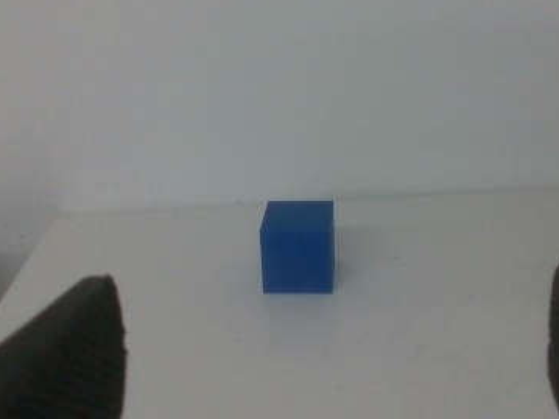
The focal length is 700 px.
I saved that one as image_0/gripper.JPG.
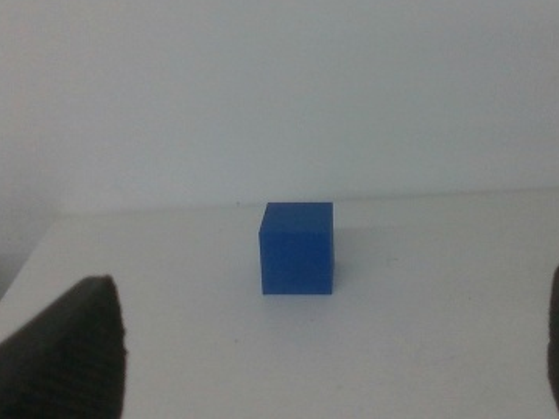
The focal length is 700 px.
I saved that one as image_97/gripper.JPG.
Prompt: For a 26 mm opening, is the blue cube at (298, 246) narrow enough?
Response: No.

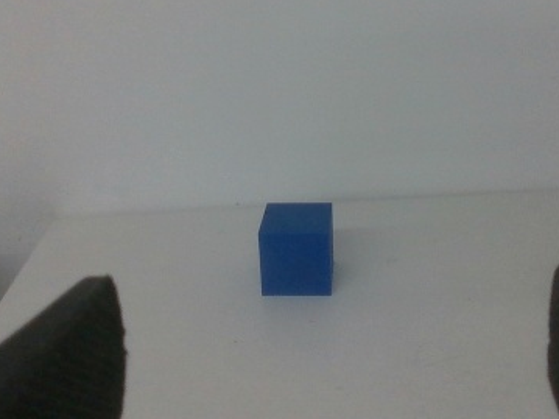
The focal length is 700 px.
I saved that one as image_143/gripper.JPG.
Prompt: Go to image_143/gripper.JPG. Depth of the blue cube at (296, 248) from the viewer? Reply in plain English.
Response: Roughly 501 mm.

